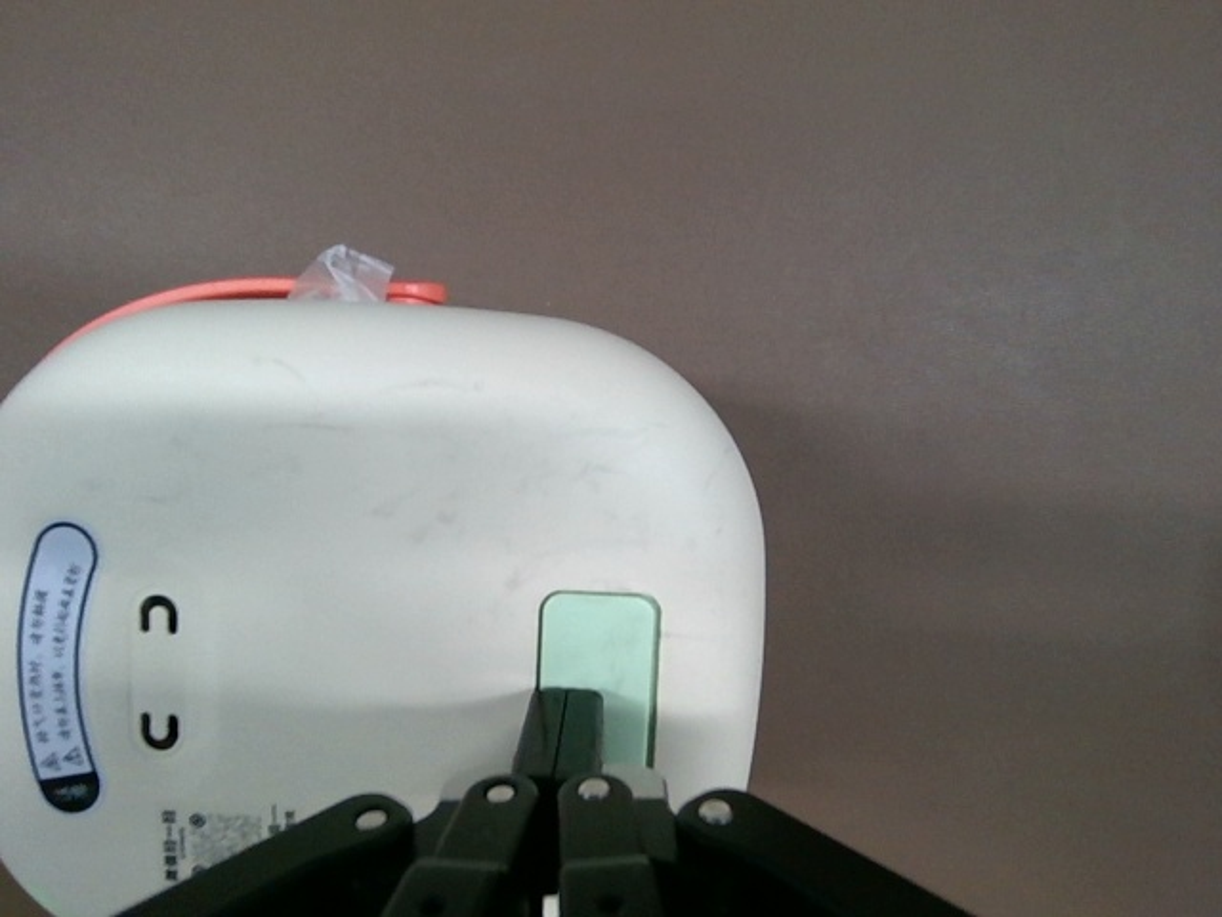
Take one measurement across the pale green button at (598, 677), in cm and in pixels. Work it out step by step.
Physical size ~ 2.5 cm
Edge pixels: (538, 675), (658, 680)
Apparent size = sqrt((658 - 538)**2 + (680 - 675)**2) = 120 px
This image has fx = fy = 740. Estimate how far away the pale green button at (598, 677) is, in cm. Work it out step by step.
Distance = focal length * physical size / apparent size = 740 * 2.5 / 120 = 15.4 cm
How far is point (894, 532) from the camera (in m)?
0.337
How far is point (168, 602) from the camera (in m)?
0.153
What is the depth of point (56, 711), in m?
0.153
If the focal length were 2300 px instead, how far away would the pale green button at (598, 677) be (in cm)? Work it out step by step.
Distance = focal length * physical size / apparent size = 2300 * 2.5 / 120 = 47.9 cm
